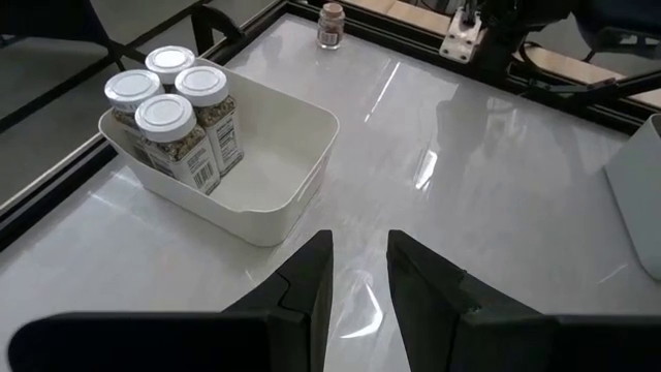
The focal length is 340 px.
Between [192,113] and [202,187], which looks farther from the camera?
[202,187]

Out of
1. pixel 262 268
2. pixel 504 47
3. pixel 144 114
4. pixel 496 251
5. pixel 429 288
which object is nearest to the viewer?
pixel 429 288

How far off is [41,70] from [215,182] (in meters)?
1.999

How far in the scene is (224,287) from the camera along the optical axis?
0.301 m

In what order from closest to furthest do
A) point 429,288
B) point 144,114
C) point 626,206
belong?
point 429,288 < point 144,114 < point 626,206

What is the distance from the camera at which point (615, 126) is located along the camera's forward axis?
0.495 meters

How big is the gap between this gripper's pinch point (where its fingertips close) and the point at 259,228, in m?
0.195

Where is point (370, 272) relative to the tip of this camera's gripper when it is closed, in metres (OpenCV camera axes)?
(0.026, 0.062, 0.215)

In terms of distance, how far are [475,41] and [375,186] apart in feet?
1.178

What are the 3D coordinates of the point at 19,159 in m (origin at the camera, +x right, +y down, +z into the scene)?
(-1.287, -0.120, 1.358)

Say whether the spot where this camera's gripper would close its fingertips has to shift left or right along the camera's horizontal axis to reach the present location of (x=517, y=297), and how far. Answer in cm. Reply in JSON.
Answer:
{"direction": "right", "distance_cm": 17.2}

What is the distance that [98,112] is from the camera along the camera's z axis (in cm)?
155.2

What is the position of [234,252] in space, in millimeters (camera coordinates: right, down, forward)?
(-94, 61, 321)

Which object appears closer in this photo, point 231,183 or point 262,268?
point 262,268

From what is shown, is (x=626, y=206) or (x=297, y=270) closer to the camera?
(x=297, y=270)

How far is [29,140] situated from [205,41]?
1409 millimetres

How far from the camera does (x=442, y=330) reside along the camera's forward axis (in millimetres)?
66

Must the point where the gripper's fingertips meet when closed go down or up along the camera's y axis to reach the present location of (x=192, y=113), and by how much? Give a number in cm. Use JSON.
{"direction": "up", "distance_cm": 8.0}

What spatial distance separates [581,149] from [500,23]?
8.35 inches

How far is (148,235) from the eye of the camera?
323 mm

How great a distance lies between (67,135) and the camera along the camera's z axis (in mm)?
1454

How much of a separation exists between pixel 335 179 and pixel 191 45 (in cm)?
195.6

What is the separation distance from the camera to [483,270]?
13.33 inches

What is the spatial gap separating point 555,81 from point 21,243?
71.4 cm

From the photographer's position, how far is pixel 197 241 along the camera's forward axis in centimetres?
32.4

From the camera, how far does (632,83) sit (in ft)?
1.479

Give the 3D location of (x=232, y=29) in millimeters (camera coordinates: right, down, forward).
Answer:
(-149, -238, 496)
